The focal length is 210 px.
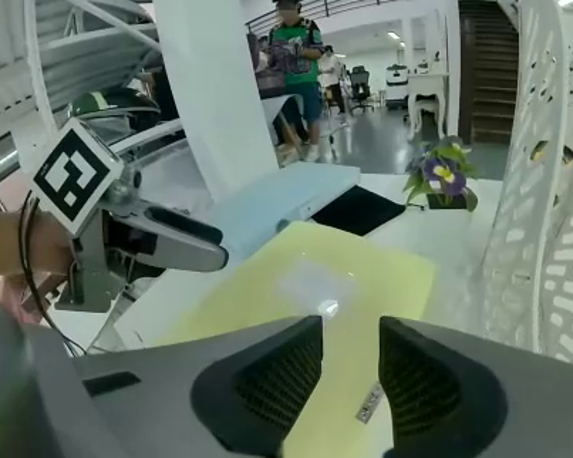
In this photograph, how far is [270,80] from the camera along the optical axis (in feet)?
4.53

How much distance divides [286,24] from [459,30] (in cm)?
156.9

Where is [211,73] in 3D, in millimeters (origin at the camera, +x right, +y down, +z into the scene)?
(-291, -525, 664)

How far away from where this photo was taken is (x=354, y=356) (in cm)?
16.5

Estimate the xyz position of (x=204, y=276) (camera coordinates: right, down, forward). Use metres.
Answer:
(-0.152, 0.086, 0.403)

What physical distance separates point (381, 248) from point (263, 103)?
1.49 m

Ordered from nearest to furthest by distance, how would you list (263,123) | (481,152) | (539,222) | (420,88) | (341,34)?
(539,222), (263,123), (481,152), (420,88), (341,34)

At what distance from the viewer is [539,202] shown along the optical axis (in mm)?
69

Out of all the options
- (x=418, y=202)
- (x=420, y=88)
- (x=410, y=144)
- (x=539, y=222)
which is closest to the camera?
(x=539, y=222)

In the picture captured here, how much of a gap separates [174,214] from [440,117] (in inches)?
102.71

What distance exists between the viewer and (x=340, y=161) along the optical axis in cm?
219.5

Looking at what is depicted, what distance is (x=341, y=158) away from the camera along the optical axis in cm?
225.0

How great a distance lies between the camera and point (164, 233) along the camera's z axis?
7.24 inches

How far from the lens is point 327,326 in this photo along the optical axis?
197 millimetres

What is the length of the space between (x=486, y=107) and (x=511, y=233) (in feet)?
9.32

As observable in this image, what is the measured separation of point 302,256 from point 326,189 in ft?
0.68

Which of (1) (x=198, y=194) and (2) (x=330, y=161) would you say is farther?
(2) (x=330, y=161)

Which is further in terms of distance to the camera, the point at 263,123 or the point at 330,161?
the point at 330,161

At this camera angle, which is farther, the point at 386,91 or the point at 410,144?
the point at 386,91

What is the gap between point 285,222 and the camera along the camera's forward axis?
39.5 cm

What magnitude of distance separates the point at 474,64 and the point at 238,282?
249.5 centimetres

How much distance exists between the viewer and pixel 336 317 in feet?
0.66

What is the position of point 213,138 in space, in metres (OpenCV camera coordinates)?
(-0.275, -0.320, 0.768)
